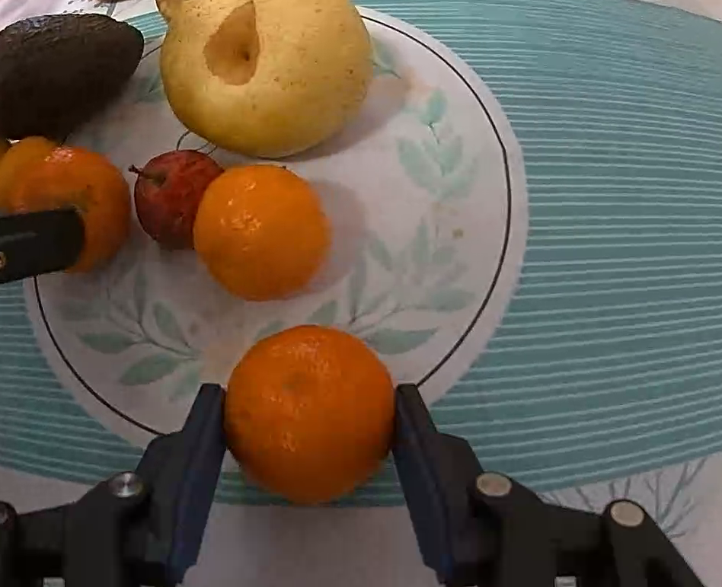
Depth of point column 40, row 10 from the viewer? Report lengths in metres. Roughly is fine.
0.21
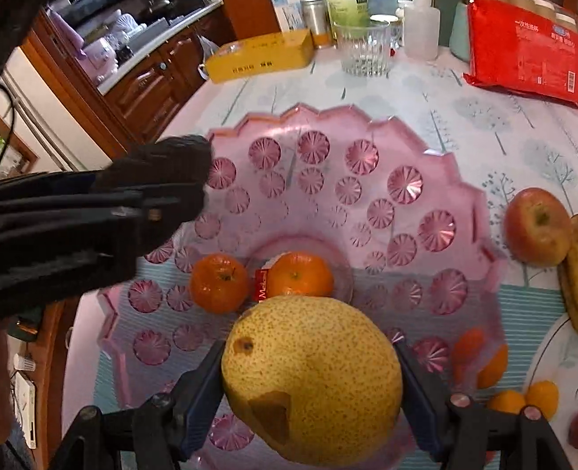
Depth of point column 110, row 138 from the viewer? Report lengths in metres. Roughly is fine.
0.88
